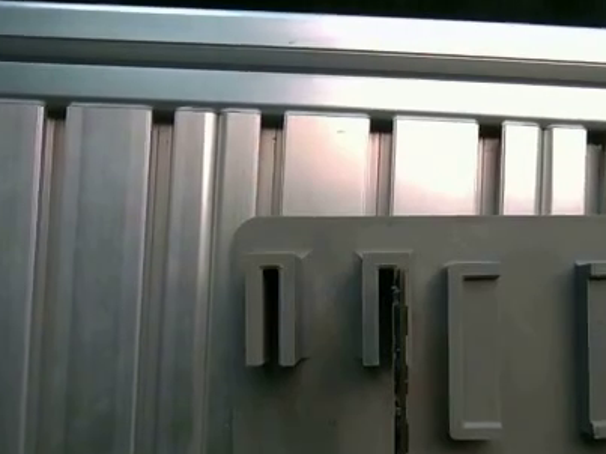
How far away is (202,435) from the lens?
0.209 metres

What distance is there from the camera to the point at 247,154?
0.720 feet

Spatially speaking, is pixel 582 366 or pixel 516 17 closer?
pixel 582 366

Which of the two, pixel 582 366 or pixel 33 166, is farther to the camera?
pixel 33 166

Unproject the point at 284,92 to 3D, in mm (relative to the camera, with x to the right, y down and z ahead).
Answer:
(-6, -48, 221)

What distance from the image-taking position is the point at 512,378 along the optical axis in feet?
0.648

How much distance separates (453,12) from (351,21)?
3.038 feet

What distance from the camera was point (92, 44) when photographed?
0.750 ft

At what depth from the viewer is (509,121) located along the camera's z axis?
0.215 m

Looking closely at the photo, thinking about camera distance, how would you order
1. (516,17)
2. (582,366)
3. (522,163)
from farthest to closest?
(516,17)
(522,163)
(582,366)

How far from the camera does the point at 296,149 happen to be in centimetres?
21.8

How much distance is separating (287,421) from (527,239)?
4.12 inches

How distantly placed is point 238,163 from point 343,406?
9.4 centimetres

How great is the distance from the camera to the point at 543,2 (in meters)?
1.053

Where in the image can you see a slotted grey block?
[384, 308]

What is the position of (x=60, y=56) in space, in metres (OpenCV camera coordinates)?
(-0.087, -0.061, 0.231)

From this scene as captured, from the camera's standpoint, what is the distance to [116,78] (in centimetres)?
22.6

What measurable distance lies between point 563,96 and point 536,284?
0.070 m
